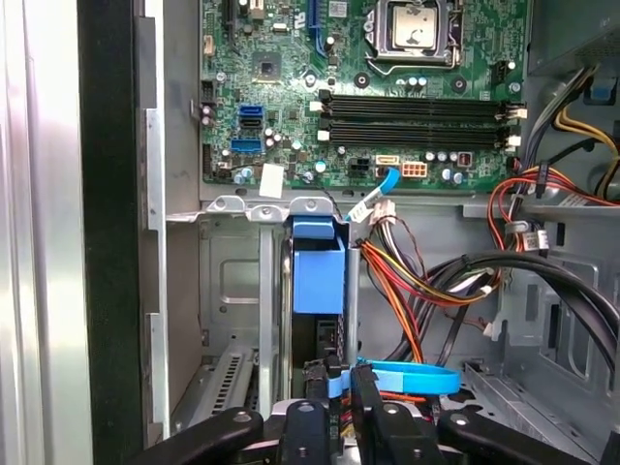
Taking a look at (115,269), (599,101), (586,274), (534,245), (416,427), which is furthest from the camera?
(599,101)

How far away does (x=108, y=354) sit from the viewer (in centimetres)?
14.1

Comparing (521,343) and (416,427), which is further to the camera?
(521,343)

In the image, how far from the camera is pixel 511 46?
29.2 cm

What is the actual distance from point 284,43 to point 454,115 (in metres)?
0.140

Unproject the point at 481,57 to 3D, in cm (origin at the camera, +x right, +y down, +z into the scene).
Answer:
(13.2, -13.8, 29.1)

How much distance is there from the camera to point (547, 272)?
226 mm

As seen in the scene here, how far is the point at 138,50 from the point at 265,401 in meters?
0.147

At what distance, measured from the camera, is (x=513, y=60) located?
0.293 m

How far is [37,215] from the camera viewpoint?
30.7cm

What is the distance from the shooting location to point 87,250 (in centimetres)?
13.7

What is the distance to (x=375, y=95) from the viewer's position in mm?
287

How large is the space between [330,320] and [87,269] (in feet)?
0.316

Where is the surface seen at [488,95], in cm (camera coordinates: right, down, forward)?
(13.8, -11.0, 29.4)

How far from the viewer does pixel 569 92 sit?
0.280m

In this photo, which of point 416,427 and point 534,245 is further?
point 534,245

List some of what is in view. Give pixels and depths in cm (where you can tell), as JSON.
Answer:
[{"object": "disk", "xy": [317, 276], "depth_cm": 15.8}, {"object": "cables", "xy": [426, 282]}]

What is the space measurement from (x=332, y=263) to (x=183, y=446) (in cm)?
8.7
